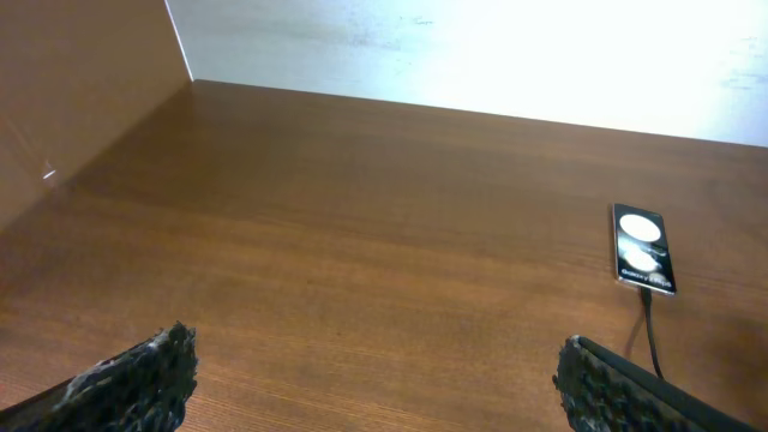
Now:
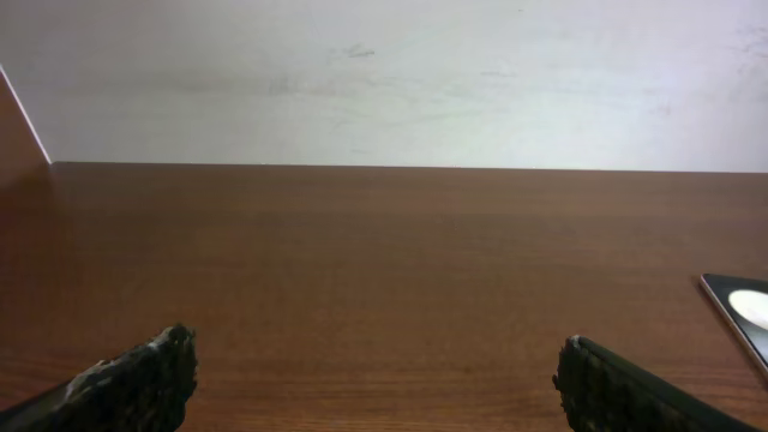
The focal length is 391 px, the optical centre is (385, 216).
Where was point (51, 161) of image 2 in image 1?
[193, 79]
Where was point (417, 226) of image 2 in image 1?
[445, 153]
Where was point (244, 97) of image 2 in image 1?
[334, 46]
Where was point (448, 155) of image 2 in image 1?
[477, 102]
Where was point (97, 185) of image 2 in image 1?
[232, 101]
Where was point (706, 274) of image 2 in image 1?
[616, 203]
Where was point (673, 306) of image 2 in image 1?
[588, 219]
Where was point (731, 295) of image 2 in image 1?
[623, 216]
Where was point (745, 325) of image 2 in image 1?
[620, 233]
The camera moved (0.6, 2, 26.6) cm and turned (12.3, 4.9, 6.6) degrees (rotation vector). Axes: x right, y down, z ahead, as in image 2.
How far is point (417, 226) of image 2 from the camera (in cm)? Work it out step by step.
Same point in image 1: (445, 153)
Lens distortion: small
Corrected for the turn = (445, 153) rotated by (-12.3, -4.9, -6.6) degrees = (408, 233)
Parallax in x = 408 − 417 = -9 px, too small to triangulate
Depth ≈ 47.3 cm
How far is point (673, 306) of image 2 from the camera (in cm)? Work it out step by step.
Same point in image 1: (588, 219)
Lens distortion: small
Corrected for the turn = (588, 219) rotated by (-12.3, -4.9, -6.6) degrees = (554, 281)
Parallax in x = 554 − 673 = -119 px
Pixels from centre = 554 − 385 = 169 px
Depth = (focal length × move right − pixels from centre × move ahead) ÷ parallax = (391 × 0.6 − 169 × 26.6) ÷ (-119) = (234.6 − 4495.4) ÷ (-119) = -4260.8 ÷ (-119) = 35.8 cm
